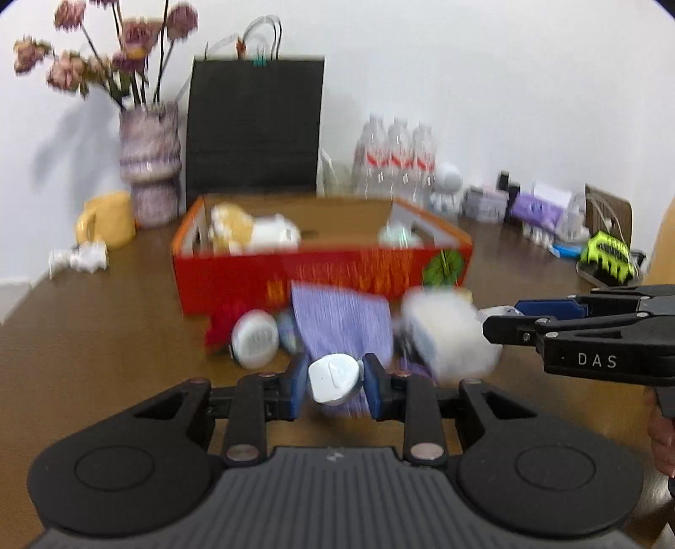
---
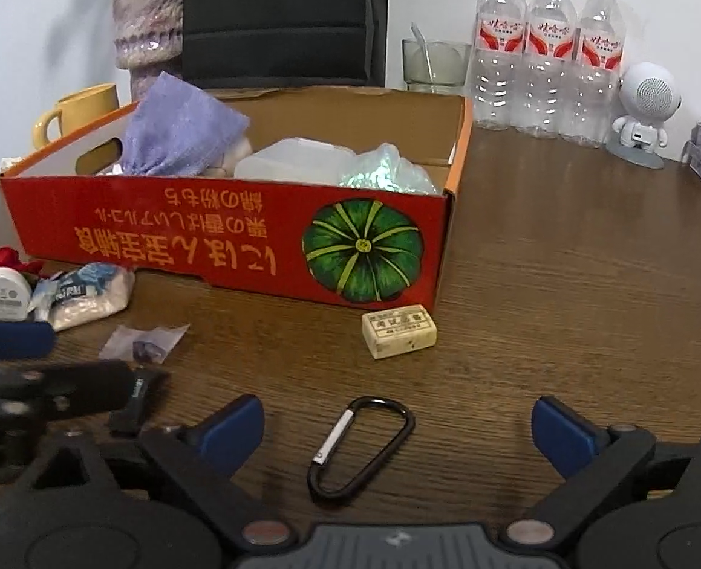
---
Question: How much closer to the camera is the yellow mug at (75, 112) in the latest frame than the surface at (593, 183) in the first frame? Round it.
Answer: 43 centimetres

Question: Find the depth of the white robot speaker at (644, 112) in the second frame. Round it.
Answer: 44 centimetres

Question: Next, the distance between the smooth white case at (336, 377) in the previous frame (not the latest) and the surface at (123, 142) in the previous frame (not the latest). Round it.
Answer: 60 centimetres

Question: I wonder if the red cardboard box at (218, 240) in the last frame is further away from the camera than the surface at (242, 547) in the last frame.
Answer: yes

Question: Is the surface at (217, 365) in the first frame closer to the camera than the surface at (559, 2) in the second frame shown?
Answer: yes

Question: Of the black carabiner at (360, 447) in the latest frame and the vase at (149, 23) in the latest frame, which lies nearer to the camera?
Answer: the black carabiner

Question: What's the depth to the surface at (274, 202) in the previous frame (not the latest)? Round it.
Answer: 48 centimetres

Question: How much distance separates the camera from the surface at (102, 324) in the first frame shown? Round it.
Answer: 27 centimetres

